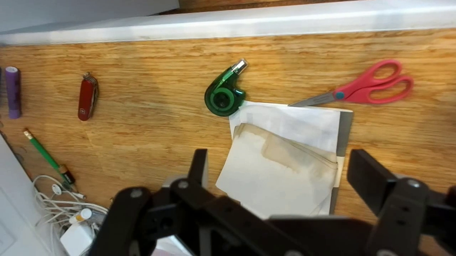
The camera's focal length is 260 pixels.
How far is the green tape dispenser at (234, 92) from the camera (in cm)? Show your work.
Actual size ≈ 4.7 cm
Edge pixels: (218, 75), (243, 102)
Size in the image = √((243 - 218)² + (102 - 75)²) = 37 px
Depth = focal length × actual size / size in the image = 260 × 4.7 / 37 = 33.0 cm
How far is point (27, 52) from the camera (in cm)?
44.7
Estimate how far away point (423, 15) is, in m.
0.256
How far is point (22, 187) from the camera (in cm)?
63.1
